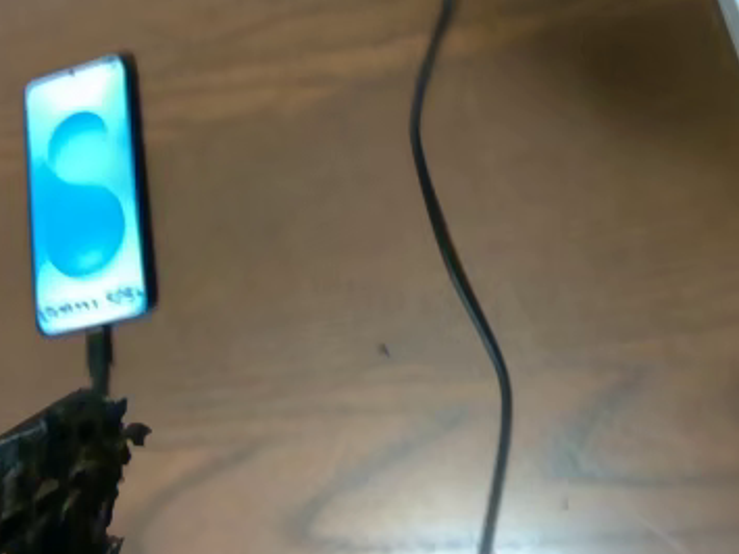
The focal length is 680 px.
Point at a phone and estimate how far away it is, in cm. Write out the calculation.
Position in the image: (94, 288)
Edge pixels: (74, 67), (98, 326)
Apparent span = sqrt((98 - 74)^2 + (326 - 67)^2) = 260 px
True span ≈ 15.9 cm
Distance = focal length * true span / apparent span = 680 * 15.9 / 260 = 41.6 cm
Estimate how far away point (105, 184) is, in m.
0.394
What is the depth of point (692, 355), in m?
0.321
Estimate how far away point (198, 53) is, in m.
0.408
